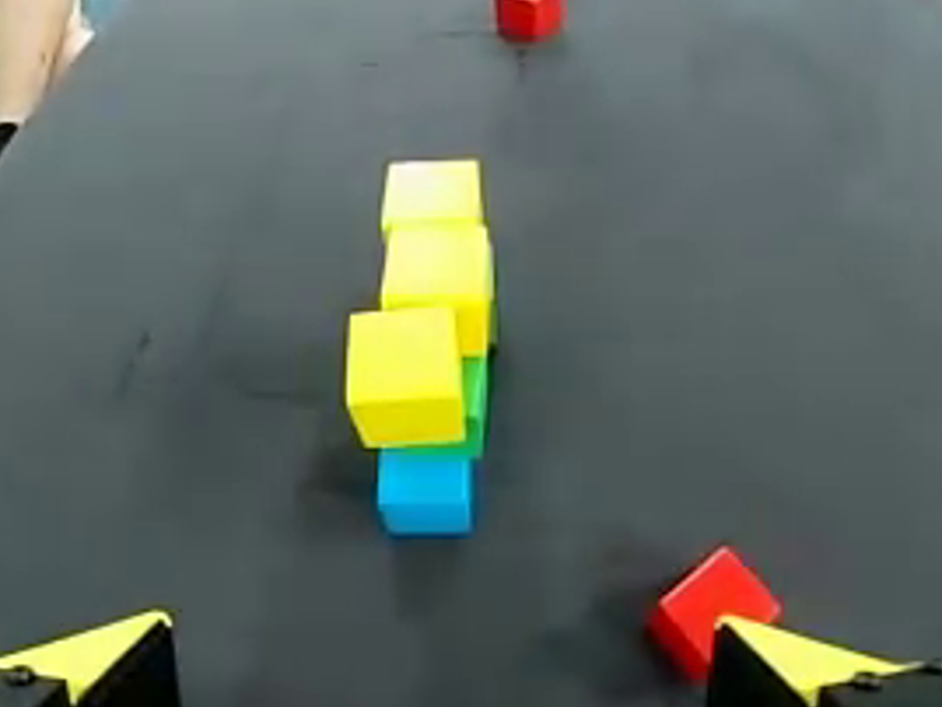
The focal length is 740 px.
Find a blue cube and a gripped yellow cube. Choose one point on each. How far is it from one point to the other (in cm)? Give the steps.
Blue cube: at (425, 484), depth ≈ 24.4 cm
Gripped yellow cube: at (425, 194), depth ≈ 23.6 cm
Difference in the image plane ≈ 9.6 cm
Depth difference = 24.4 - 23.6 = 0.8 cm
Distance = sqrt(difference in the image plane^2 + depth difference^2) = sqrt(9.6^2 + 0.8^2) = 9.6 cm
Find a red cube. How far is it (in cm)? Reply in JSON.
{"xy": [723, 586], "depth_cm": 21.8}
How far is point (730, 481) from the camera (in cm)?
26.7
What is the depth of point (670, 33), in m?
0.426
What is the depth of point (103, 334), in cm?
33.6
